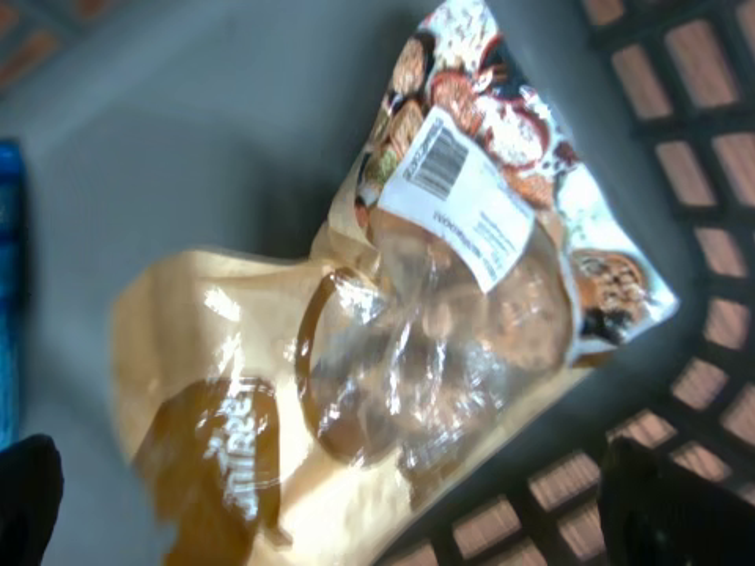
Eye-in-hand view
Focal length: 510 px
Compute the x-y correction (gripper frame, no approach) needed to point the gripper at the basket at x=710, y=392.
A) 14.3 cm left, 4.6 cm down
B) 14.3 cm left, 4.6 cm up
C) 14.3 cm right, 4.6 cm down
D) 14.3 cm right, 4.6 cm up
C
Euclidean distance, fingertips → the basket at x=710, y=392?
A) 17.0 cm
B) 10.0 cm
A
